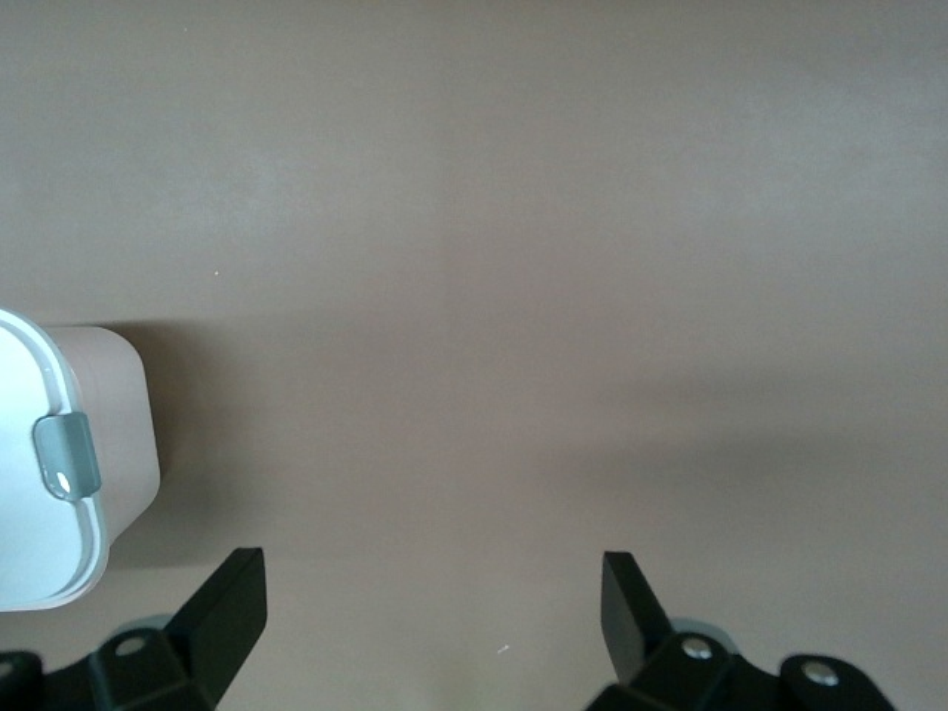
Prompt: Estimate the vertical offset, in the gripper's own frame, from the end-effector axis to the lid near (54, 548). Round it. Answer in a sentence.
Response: The gripper's vertical error to the lid near (54, 548), expressed in its own frame, is 11 cm down.

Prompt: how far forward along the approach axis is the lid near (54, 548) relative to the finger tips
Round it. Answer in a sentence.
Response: The fingertips would draw even with the lid near (54, 548) after a forward move of 25 cm.

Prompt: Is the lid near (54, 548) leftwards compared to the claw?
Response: Yes

